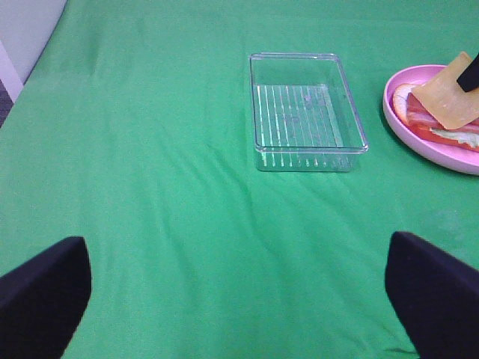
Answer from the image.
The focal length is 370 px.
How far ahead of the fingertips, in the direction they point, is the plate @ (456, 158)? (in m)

roughly 0.323 meters

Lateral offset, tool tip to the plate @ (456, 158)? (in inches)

10.7 inches right

